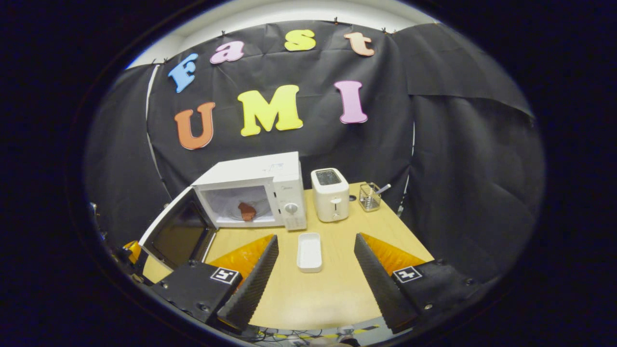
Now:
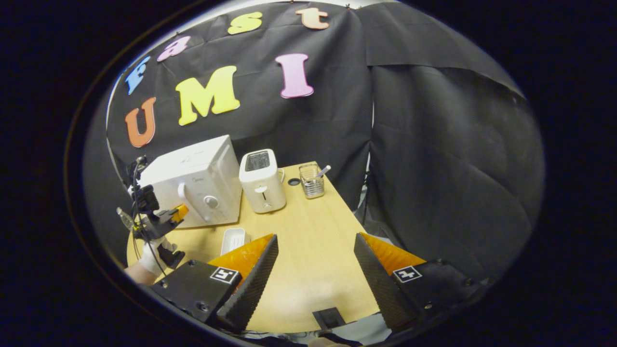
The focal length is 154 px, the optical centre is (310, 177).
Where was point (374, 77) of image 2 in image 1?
[414, 105]
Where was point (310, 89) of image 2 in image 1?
[365, 117]
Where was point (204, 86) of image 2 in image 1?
[268, 101]
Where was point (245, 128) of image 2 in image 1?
[307, 147]
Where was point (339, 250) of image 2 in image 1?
hidden
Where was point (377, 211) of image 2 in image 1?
[412, 228]
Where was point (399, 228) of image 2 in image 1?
[430, 243]
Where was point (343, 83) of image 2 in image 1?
[390, 112]
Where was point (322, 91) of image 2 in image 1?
[373, 118]
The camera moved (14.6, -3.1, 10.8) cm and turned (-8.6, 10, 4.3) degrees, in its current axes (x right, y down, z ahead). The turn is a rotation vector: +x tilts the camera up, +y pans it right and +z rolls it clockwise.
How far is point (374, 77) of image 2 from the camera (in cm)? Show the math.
Match in image 1: (414, 105)
Lens distortion: too large to triangulate
Depth ≈ 61.1 cm
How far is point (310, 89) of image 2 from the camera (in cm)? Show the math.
Match in image 1: (365, 117)
Lens distortion: too large to triangulate
Depth ≈ 66.7 cm
